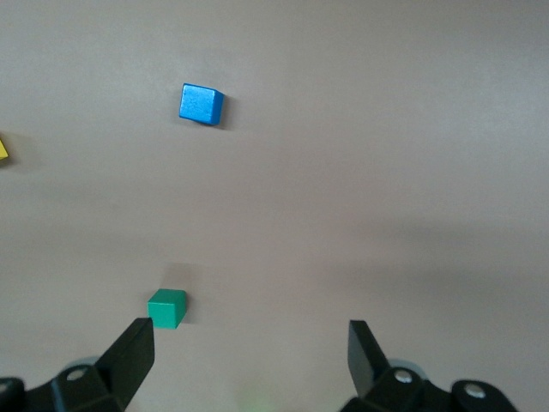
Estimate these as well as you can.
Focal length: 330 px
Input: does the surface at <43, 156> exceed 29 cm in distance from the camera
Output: Yes.
